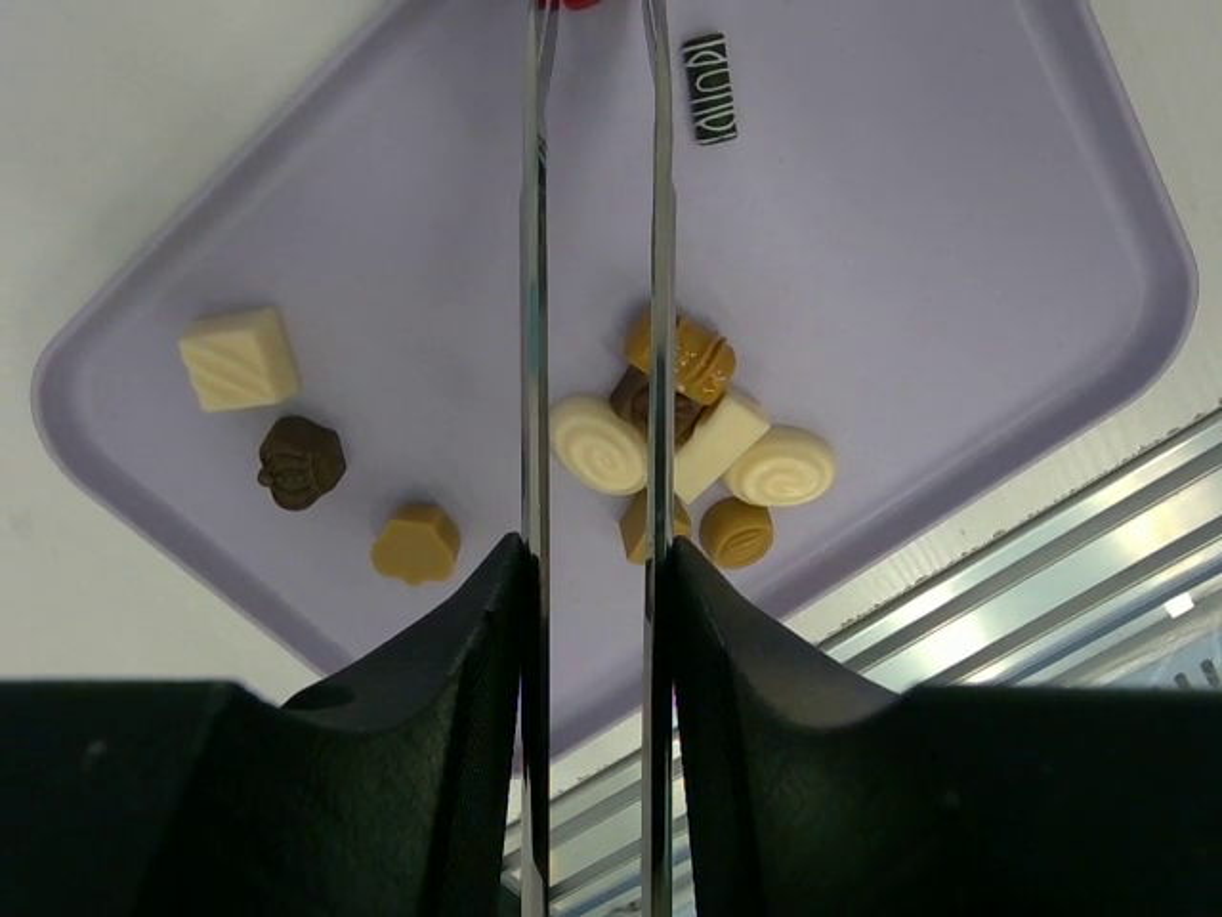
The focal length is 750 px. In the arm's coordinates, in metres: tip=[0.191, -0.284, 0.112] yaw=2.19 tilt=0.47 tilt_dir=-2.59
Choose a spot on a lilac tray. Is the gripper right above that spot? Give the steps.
Lilac tray: pixel (936, 253)
Spot straight below the gripper: (587, 410)
Offset right in the image ≈ 0.105 m
Offset up in the image ≈ 0.047 m
Image right, in the arm's axes = (cos(yaw), sin(yaw)) = (cos(2.19), sin(2.19)) = (-0.580, 0.814)
Image up, in the arm's axes = (-sin(yaw), cos(yaw)) = (-0.814, -0.580)
Move = offset right × image right + offset up × image up = 0.105 × (-0.580, 0.814) + 0.047 × (-0.814, -0.580) = (-0.099, 0.058) m
Target = tip + move = (0.191, -0.284) + (-0.099, 0.058) = (0.092, -0.226) m
Length of the move = √((-0.099)² + 0.058²) = 0.115 m
Lined up (within 0.02 m)? 0.115 ≥ 0.02, so no
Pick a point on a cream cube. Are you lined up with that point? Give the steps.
Cream cube: pixel (235, 354)
Spot straight below the gripper: (587, 410)
Offset right in the image ≈ -0.100 m
Offset up in the image ≈ 0.020 m
Image right, in the arm's axes = (cos(yaw), sin(yaw)) = (cos(2.19), sin(2.19)) = (-0.580, 0.814)
Image up, in the arm's axes = (-sin(yaw), cos(yaw)) = (-0.814, -0.580)
Move = offset right × image right + offset up × image up = -0.100 × (-0.580, 0.814) + 0.020 × (-0.814, -0.580) = (0.042, -0.093) m
Target = tip + move = (0.191, -0.284) + (0.042, -0.093) = (0.233, -0.377) m
Length of the move = √(0.042² + (-0.093)²) = 0.102 m
Lined up (within 0.02 m)? 0.102 ≥ 0.02, so no
